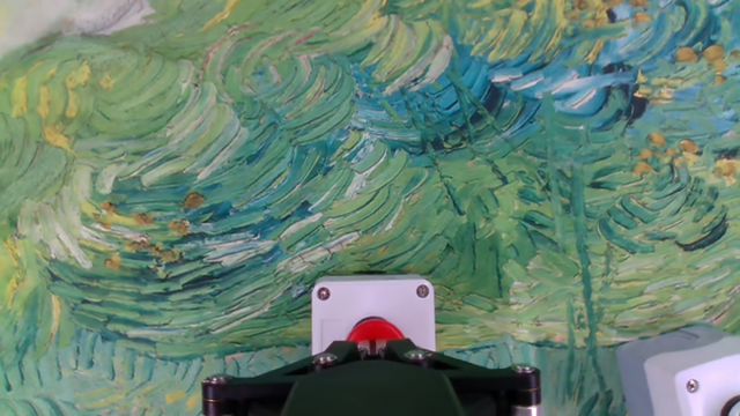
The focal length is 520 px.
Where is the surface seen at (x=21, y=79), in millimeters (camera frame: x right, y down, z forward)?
(-246, -95, 363)

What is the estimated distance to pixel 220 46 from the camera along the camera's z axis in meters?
0.37

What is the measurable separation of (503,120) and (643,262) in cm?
14.6

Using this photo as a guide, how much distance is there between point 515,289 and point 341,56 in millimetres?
210

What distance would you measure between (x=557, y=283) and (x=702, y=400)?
11.1cm

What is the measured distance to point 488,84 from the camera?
0.38 m

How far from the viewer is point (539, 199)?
38.1 cm

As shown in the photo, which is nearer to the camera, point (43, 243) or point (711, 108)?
point (43, 243)

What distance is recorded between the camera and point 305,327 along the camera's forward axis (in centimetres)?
37.1

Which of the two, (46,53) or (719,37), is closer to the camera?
(46,53)

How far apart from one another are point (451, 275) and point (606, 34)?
0.21m

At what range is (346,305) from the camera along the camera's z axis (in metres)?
0.30

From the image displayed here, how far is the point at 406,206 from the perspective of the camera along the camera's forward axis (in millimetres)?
376

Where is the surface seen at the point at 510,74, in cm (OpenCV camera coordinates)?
(9.9, -10.3, 38.1)

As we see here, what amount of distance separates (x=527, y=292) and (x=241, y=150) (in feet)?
0.75

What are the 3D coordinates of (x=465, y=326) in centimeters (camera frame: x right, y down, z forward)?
(6.6, 8.0, 37.7)

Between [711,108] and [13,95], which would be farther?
[711,108]

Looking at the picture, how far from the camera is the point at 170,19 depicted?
0.37 m

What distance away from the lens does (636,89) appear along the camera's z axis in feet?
1.26

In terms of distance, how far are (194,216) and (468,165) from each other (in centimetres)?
19.8

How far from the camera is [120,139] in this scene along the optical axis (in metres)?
0.37
